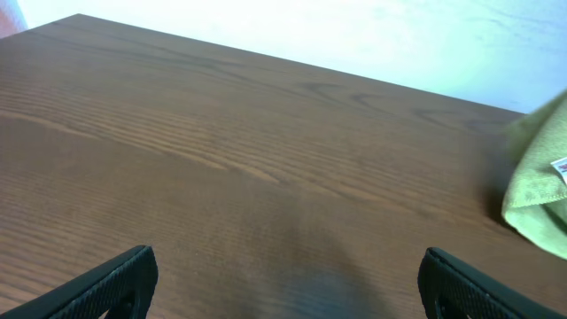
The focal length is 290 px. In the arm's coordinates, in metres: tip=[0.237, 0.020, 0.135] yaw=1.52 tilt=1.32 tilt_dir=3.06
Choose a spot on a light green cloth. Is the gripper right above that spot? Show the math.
Light green cloth: pixel (540, 187)
Spot straight below the gripper: below the image
Offset right in the image ≈ 0.264 m
Offset up in the image ≈ 0.147 m
Image right, in the arm's axes = (cos(yaw), sin(yaw)) = (cos(1.52), sin(1.52)) = (0.051, 0.999)
Image up, in the arm's axes = (-sin(yaw), cos(yaw)) = (-0.999, 0.051)
Move = offset right * image right + offset up * image up = 0.264 * (0.051, 0.999) + 0.147 * (-0.999, 0.051) = (-0.133, 0.271) m
Goal = tip + move = (0.237, 0.020) + (-0.133, 0.271) = (0.104, 0.291) m
Length of the move = sqrt((-0.133)^2 + 0.271^2) = 0.302 m
Lined up (within 0.02 m)? 0.302 >= 0.02, so no
